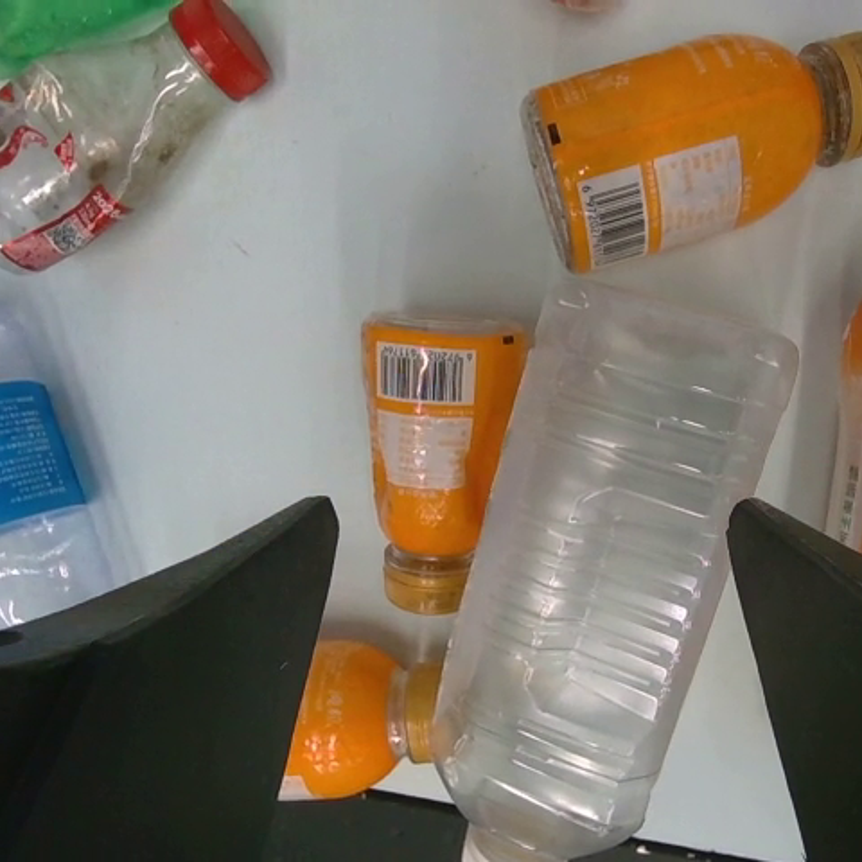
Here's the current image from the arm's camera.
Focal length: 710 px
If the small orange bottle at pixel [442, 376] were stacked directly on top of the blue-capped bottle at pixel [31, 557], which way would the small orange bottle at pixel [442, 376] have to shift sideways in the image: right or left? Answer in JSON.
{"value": "left"}

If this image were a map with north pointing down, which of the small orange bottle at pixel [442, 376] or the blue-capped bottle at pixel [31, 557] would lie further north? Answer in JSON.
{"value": "the blue-capped bottle"}

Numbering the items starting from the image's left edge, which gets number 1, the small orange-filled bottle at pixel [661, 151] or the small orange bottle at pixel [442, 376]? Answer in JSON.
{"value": "the small orange bottle"}

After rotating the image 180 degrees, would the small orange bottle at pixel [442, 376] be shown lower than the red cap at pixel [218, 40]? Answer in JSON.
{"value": "no"}

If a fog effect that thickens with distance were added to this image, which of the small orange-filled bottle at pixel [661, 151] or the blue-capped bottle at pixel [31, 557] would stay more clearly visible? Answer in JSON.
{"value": "the small orange-filled bottle"}

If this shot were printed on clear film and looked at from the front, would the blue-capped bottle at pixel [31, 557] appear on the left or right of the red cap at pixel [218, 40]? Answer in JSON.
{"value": "left"}

